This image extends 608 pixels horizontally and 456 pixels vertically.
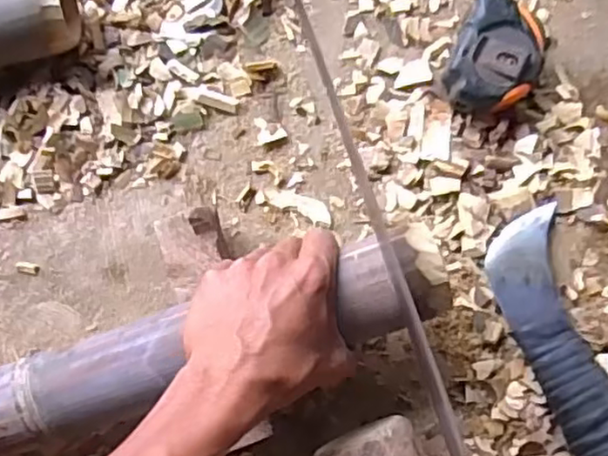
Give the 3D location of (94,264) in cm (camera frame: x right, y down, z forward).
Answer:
(-15.6, 2.7, 46.8)

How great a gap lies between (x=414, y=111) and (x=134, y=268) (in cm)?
22.6

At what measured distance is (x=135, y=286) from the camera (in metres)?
0.466

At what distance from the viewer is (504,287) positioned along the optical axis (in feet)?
1.512

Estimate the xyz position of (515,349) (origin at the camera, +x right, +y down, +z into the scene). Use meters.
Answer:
(0.137, 0.084, 0.457)

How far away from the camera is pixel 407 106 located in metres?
0.496

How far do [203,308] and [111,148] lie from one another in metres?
0.175

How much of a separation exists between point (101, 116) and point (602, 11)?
14.00 inches

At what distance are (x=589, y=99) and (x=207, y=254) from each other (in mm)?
279

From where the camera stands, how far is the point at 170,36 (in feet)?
1.635

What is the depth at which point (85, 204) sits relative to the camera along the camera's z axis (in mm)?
477

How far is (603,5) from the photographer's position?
0.519m

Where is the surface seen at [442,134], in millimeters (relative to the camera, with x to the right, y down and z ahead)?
(89, -59, 484)

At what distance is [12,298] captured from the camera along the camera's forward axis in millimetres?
459

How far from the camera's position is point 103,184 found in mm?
479

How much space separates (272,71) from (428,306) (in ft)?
0.713

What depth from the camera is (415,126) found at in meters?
0.490
